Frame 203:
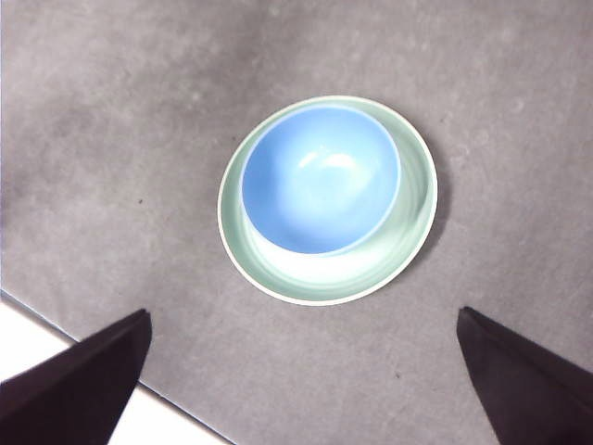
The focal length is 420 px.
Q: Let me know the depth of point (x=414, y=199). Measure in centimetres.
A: 37.4 cm
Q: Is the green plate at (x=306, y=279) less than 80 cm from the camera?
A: yes
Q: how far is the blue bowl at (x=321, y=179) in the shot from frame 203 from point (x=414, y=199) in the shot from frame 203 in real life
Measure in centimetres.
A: 9.0 cm
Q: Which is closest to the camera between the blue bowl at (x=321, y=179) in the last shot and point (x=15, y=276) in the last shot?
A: the blue bowl at (x=321, y=179) in the last shot
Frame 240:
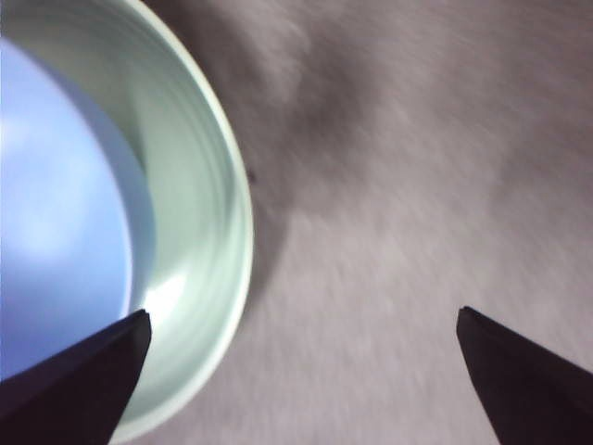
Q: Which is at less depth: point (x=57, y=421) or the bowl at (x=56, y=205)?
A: point (x=57, y=421)
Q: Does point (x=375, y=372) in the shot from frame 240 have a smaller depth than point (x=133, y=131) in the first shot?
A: yes
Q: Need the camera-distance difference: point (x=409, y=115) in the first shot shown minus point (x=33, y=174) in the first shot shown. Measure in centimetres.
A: -10.6 cm
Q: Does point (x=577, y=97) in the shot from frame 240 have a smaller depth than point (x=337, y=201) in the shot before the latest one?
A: yes
